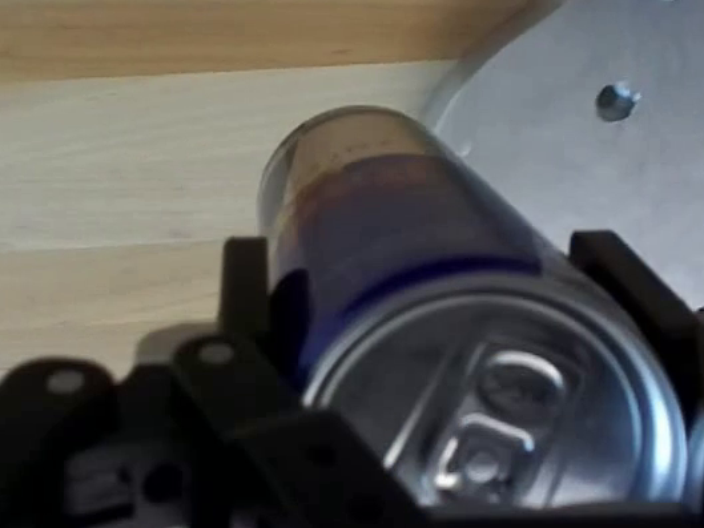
Q1. Pixel x=151, y=419 and pixel x=57, y=13: which is further from the camera?
A1. pixel x=57, y=13

Q2. Give the depth of pixel x=517, y=404 relative to the camera. Roughly is fine.
A2. approx. 14 centimetres

Q3. hey which is further back, pixel x=20, y=97 or pixel x=125, y=426
A3. pixel x=20, y=97

Q4. For the log: distance between pixel x=20, y=97 and pixel x=260, y=80? Roughly is fine.
A4. approx. 9 centimetres

Q5. What's the camera's distance to pixel x=260, y=80? Roughly is fine.
A5. approx. 36 centimetres

